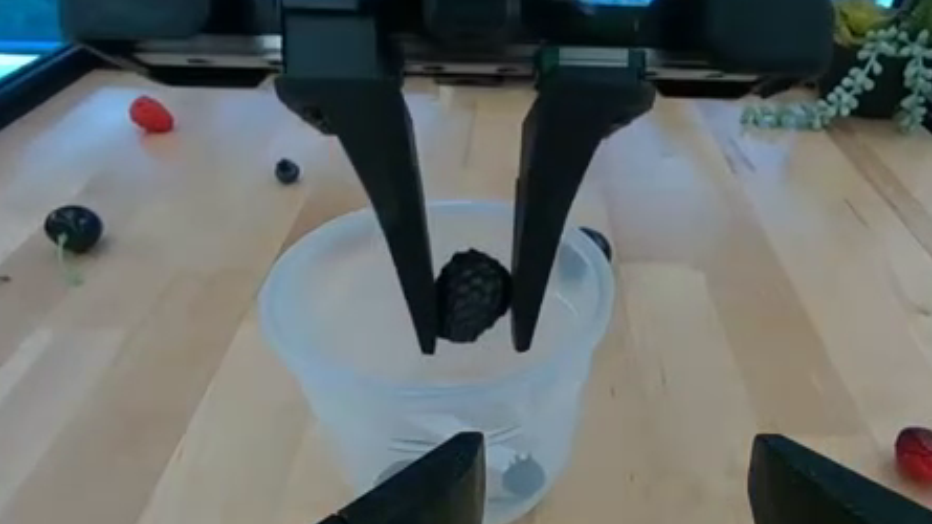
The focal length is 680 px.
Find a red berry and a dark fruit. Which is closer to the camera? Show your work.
Red berry: pixel (924, 453), depth: about 25.8 cm
Dark fruit: pixel (474, 288), depth: about 18.8 cm
Comparison: 18.8 < 25.8
Closer: dark fruit
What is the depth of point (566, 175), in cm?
18.3
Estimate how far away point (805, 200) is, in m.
0.449
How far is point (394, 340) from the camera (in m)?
0.266
